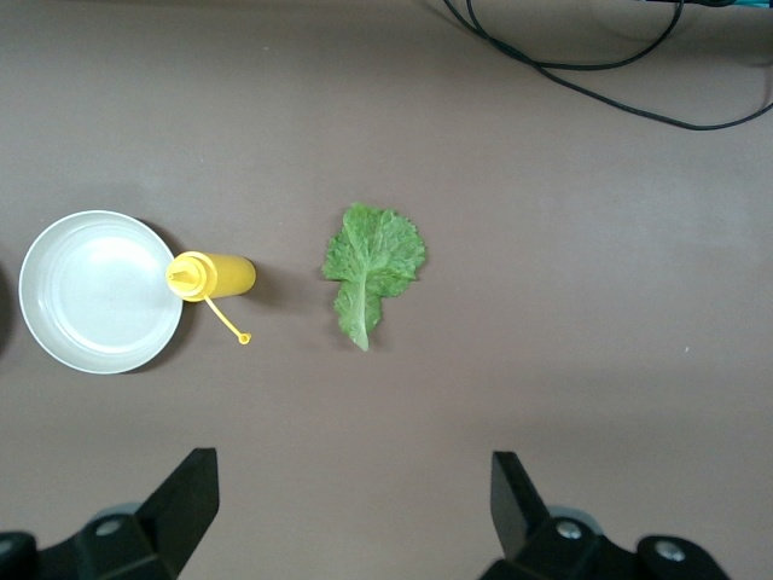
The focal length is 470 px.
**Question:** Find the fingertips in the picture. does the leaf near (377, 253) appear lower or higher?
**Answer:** higher

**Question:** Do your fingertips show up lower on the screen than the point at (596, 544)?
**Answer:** no

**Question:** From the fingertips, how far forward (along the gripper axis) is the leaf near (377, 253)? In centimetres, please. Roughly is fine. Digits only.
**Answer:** 41

